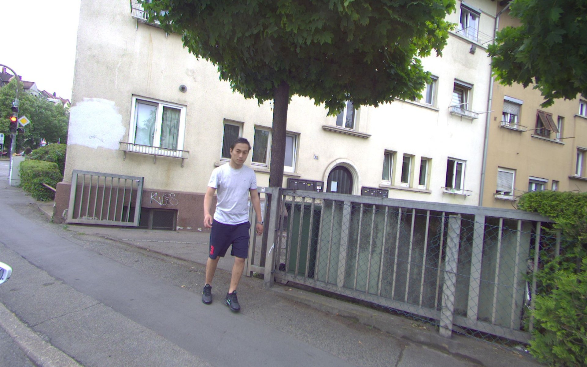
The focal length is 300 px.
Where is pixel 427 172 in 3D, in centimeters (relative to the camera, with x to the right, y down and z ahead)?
(498, -68, 1130)

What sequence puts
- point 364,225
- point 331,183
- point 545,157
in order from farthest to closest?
1. point 545,157
2. point 331,183
3. point 364,225

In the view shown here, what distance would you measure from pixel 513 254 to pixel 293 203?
7.57 ft

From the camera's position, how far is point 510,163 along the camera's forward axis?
13076 millimetres

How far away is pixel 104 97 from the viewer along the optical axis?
22.3 ft

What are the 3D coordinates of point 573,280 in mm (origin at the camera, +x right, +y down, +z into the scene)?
(2204, 676, 2390)

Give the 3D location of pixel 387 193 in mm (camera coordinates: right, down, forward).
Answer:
(3120, 44, 10198)

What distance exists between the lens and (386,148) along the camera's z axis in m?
10.2

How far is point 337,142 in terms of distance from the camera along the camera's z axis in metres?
9.43

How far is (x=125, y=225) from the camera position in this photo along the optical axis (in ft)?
22.4

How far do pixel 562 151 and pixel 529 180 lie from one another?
269cm

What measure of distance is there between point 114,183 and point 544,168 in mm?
17164

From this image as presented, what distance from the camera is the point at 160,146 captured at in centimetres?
746

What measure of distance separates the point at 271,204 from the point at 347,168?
236 inches

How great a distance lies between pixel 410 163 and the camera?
432 inches

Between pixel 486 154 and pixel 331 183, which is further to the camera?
pixel 486 154

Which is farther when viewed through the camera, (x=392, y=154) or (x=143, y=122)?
(x=392, y=154)

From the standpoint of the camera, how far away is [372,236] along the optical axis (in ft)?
11.1

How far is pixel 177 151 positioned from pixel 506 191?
12.5 m

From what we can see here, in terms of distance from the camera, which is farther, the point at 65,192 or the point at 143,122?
the point at 143,122

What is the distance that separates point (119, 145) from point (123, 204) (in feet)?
4.30

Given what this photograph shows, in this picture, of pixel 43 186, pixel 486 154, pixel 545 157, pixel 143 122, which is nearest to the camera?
pixel 143 122

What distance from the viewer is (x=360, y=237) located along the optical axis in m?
3.42
